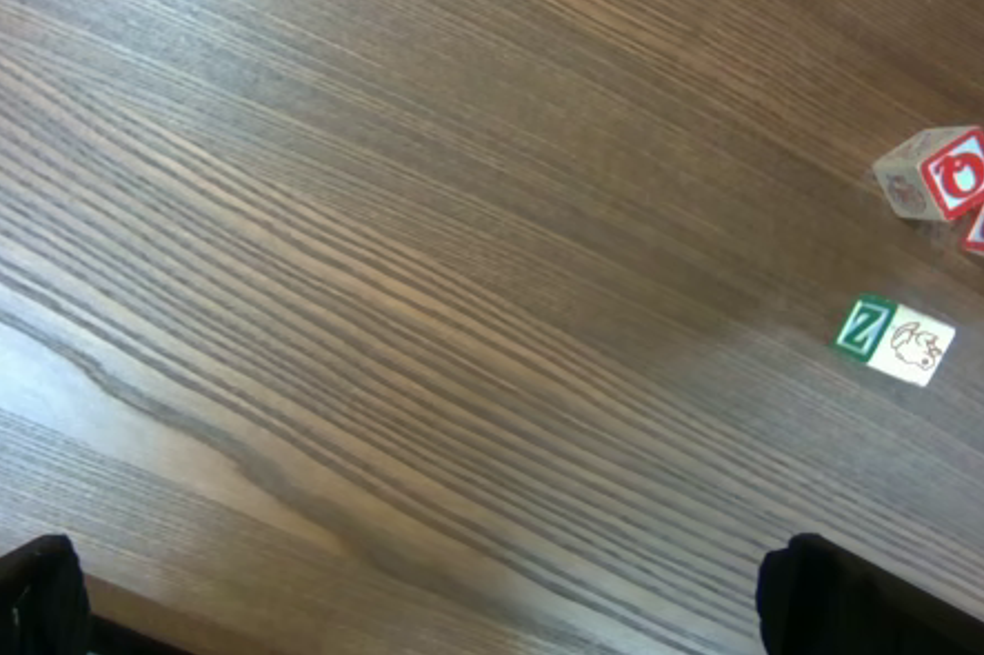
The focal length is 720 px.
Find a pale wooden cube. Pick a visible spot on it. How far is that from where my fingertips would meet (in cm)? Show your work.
Where the fingertips would meet: pixel (428, 574), depth ≈ 9.5 cm
Pale wooden cube: pixel (938, 174), depth ≈ 30.0 cm
Ahead = object depth − fingertip depth = 30.0 − 9.5 = 20.5 cm
Right of the fingertips ≈ 21.2 cm
Down from the fingertips ≈ -9.4 cm
Total distance = √(ahead² + right² + down²) = √(20.5² + 21.2² + (-9.4)²) = 31.0 cm
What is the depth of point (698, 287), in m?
0.335
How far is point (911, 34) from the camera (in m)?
0.316
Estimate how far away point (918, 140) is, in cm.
31.6
